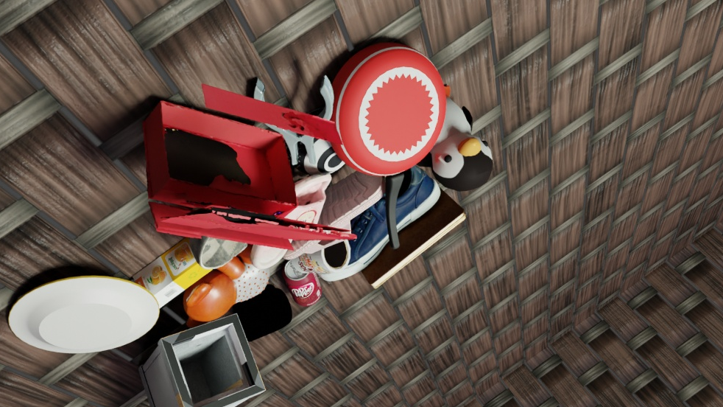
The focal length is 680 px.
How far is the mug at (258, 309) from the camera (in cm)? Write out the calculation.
Edges: (241, 325), (288, 299)
True size ≈ 10.7 cm
Size in the image = √((288 - 241)² + (325 - 299)²) = 54 px
Depth = focal length · true size / size in the image = 680 · 10.7 / 54 = 134.7 cm
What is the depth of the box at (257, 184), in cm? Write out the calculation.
Edges: (150, 210), (353, 234)
True size ≈ 26.4 cm
Size in the image = √((353 - 150)² + (234 - 210)²) = 204 px
Depth = focal length · true size / size in the image = 680 · 26.4 / 204 = 88.0 cm
